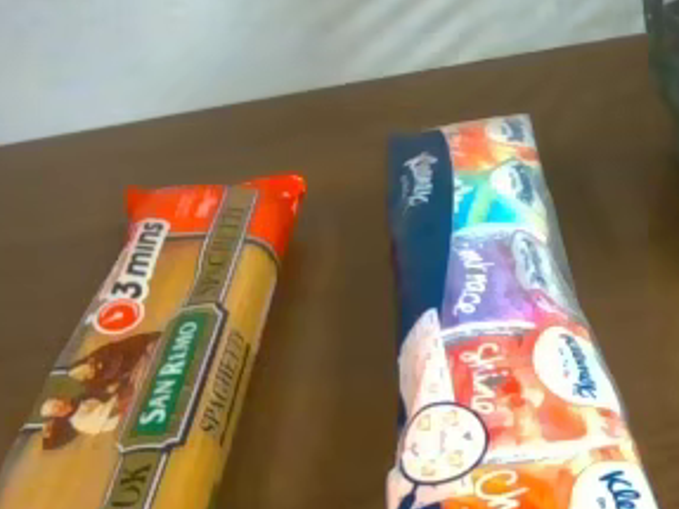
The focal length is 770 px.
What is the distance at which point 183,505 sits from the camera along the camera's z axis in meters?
0.260

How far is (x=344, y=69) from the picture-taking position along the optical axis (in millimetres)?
589

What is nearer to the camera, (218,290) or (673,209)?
(218,290)

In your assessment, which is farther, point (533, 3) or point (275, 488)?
point (533, 3)

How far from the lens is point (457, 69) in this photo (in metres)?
0.575

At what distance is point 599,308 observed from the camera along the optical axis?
329 millimetres

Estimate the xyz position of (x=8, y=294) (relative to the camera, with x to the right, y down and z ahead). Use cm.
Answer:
(-17.2, 2.3, 45.1)

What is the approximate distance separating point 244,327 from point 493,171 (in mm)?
124

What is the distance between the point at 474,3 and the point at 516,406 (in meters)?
0.413

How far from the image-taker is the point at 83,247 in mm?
477

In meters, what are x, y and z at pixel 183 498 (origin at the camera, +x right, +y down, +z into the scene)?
(-0.050, 0.080, 0.262)

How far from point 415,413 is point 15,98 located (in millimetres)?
477

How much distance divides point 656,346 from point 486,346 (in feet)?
0.344

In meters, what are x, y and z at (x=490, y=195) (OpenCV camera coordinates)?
(0.062, -0.024, 0.310)

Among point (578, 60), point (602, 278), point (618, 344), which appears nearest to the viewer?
point (618, 344)

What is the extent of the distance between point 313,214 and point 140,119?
8.64 inches

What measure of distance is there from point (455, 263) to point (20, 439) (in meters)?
0.174

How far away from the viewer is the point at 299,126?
1.811 feet

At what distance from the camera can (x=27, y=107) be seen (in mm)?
608

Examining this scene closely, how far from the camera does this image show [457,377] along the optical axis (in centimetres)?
23.1

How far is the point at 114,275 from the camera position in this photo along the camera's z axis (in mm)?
369

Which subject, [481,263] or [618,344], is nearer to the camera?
[481,263]

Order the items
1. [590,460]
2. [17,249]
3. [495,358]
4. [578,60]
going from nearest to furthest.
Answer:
1. [590,460]
2. [495,358]
3. [17,249]
4. [578,60]
